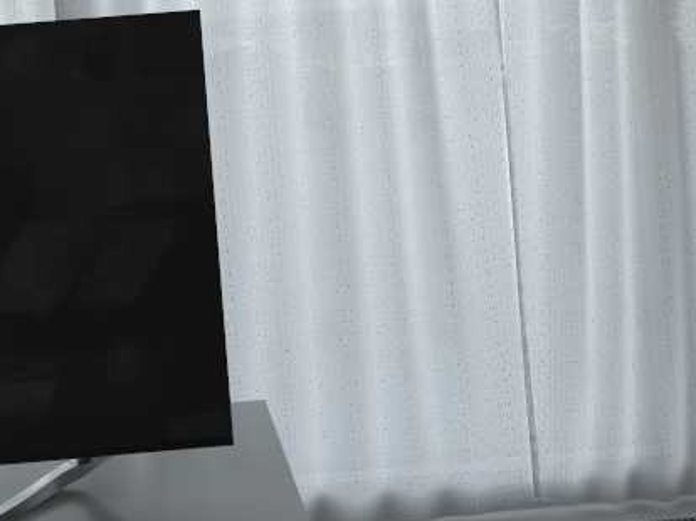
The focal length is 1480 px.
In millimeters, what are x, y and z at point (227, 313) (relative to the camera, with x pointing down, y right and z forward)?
(131, -299, 3718)

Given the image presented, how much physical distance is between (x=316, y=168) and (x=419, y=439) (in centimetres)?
72

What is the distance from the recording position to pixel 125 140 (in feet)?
7.70

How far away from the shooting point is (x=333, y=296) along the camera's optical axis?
3765 mm

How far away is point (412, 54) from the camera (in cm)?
371

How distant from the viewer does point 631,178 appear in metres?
3.88

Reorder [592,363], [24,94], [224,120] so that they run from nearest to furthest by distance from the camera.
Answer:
[24,94] → [224,120] → [592,363]

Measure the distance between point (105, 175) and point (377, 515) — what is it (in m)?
1.77

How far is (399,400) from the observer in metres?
3.83

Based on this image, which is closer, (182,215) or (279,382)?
(182,215)

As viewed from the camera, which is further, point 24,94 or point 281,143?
point 281,143

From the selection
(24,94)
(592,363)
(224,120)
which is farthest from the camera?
(592,363)

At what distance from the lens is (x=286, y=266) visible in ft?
12.3

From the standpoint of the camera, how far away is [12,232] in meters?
2.34

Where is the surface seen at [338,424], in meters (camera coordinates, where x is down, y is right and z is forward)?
(0.41, -0.03, 3.82)

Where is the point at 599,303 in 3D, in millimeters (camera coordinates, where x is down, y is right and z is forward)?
(102, 630, 3891)

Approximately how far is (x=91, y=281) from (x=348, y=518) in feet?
5.37

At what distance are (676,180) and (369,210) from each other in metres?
0.78

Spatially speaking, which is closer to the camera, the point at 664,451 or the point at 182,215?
the point at 182,215

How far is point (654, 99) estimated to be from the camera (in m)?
3.80

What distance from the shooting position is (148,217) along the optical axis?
237 cm

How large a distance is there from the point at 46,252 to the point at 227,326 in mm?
1394

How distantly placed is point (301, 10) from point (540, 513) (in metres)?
1.41
